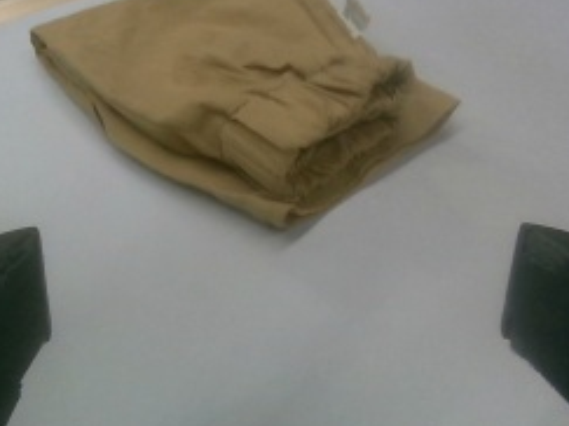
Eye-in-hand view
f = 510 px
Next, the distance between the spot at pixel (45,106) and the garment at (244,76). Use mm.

Around 118 millimetres, point to point.

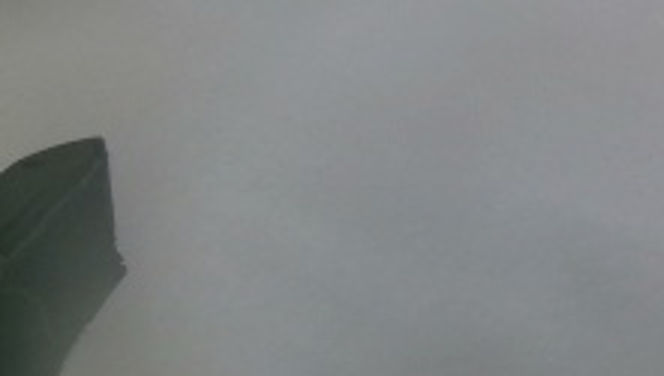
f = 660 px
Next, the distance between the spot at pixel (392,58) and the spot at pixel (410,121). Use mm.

Around 36 millimetres, point to point.

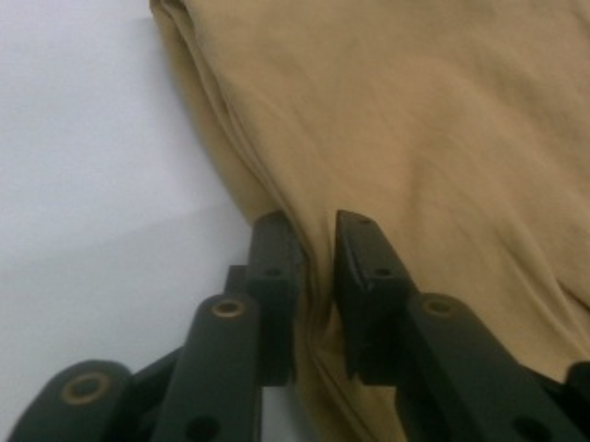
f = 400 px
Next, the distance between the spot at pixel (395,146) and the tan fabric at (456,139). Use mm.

Around 20 millimetres, point to point.

